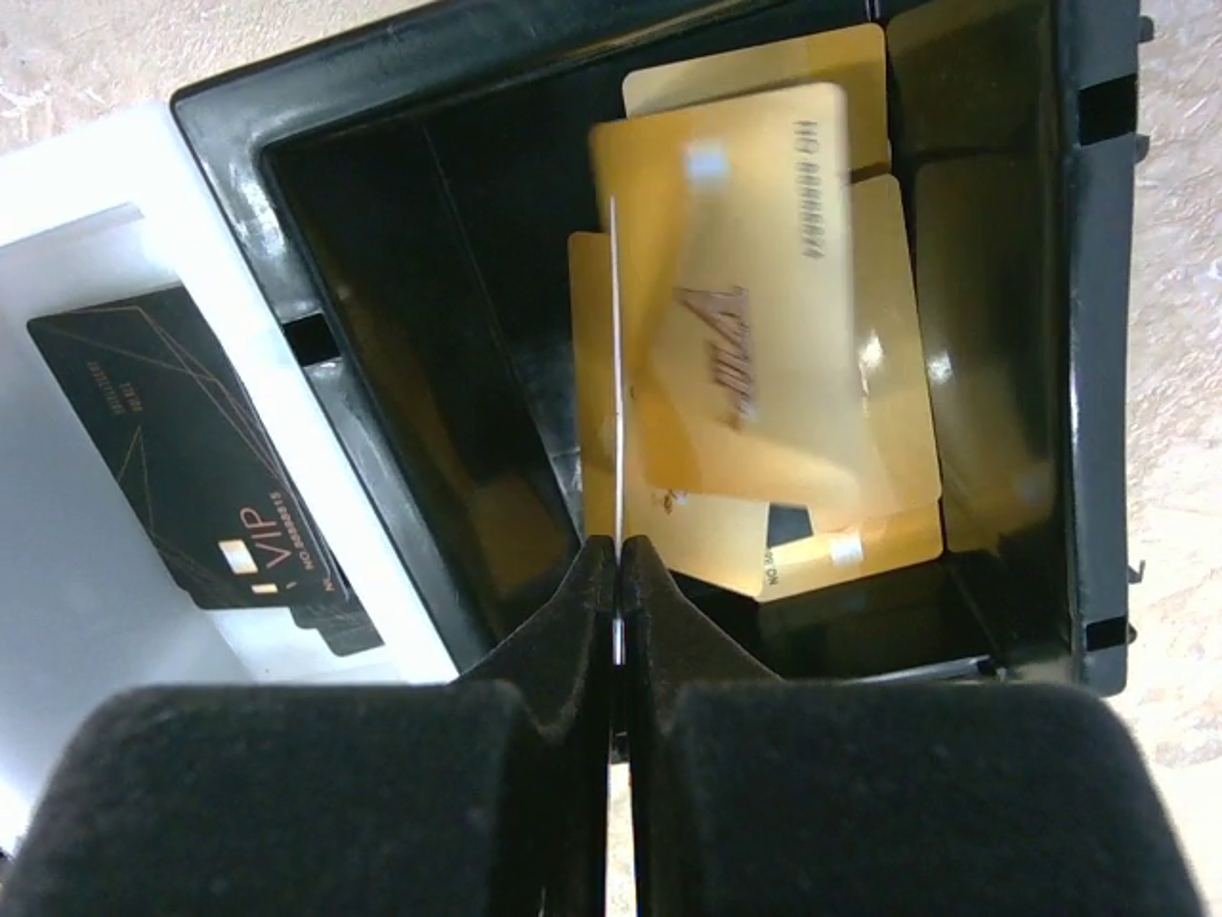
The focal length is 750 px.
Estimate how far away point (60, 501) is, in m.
0.197
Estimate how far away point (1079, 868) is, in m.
0.030
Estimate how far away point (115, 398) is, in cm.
19.2
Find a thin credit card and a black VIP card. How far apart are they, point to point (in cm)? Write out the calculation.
Thin credit card: at (707, 535), depth: about 18.5 cm
Black VIP card: at (146, 377), depth: about 18.8 cm
Offset in the image plane: about 14.7 cm
Depth offset = 18.8 - 18.5 = 0.3 cm
Straight-line distance = sqrt(offset in the image plane^2 + depth offset^2) = sqrt(14.7^2 + 0.3^2) = 14.7 cm
